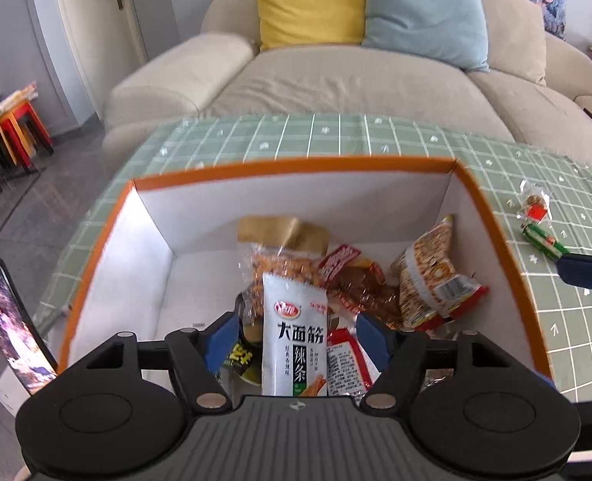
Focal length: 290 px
How far are the brown-and-red packet @ column 430, row 276 and the green checked tablecloth @ column 373, row 133 from each other?
1. 12.8 inches
2. 7.5 inches
Answer:
1
how far is pixel column 254, row 257 from the beige sofa @ column 334, row 80 in real life
1. 40.7 inches
2. 20.9 inches
Answer:
2
From the camera's point of view, which is nearer: pixel column 65, row 199 or the beige sofa @ column 334, row 80?
1. pixel column 65, row 199
2. the beige sofa @ column 334, row 80
Answer:
2
Is the distance from the camera to pixel column 432, row 72 greater than the distance to the green checked tablecloth @ column 373, row 133?
1. No
2. Yes
Answer:
2
